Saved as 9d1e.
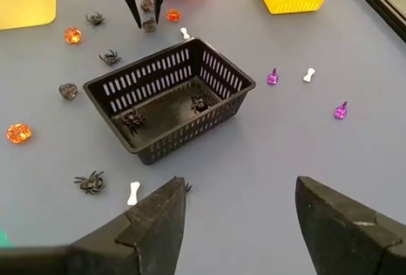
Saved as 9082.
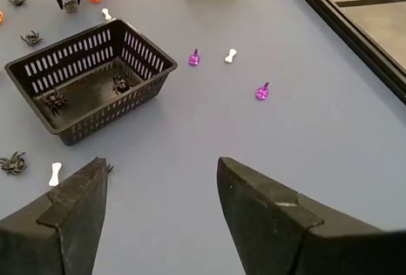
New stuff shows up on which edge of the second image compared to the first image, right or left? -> right
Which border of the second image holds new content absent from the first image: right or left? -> right
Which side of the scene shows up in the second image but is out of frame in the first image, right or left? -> right
